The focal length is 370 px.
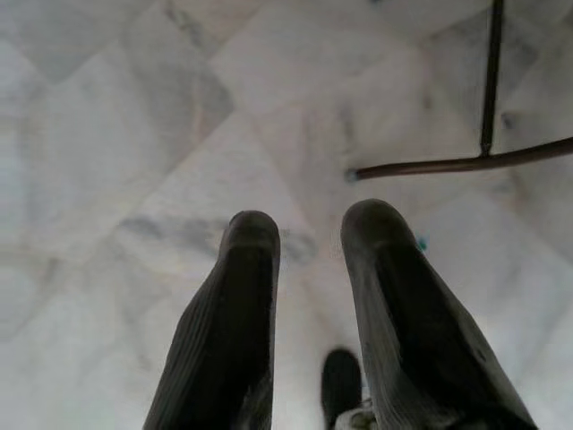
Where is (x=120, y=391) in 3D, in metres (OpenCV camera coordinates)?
(-0.302, 0.311, 0.643)

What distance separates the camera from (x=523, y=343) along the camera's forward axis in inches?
25.06

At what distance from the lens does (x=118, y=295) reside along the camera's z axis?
674 mm

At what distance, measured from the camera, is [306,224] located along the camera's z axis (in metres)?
0.68

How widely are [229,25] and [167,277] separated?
582 mm

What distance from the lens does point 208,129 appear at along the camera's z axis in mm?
753

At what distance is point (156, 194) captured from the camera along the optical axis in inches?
28.36

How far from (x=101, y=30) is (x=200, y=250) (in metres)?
0.60

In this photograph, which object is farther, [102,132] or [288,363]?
[102,132]

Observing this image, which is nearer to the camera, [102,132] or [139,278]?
[139,278]

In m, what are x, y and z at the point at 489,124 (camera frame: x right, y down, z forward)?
(0.319, -0.147, 0.575)

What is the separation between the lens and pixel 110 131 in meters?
0.79

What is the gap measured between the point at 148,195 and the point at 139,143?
129mm

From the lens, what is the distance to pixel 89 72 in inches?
32.69

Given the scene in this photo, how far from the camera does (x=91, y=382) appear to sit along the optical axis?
647 mm

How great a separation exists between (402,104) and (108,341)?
0.76m

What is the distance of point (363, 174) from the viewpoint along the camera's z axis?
66.4 centimetres

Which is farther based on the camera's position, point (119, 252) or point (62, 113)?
point (62, 113)

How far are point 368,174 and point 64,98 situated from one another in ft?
2.32

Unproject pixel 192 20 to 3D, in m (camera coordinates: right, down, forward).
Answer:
(-0.227, -0.458, 0.836)

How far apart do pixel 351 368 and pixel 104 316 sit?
459 millimetres
